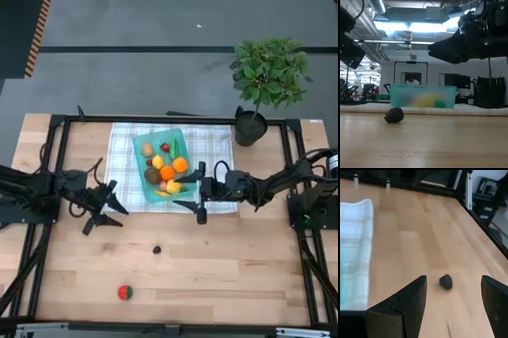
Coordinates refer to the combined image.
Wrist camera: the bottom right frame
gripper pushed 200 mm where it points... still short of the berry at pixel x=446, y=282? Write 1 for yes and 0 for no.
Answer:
0
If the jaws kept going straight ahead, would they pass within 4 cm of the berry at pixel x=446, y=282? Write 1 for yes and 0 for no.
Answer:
0
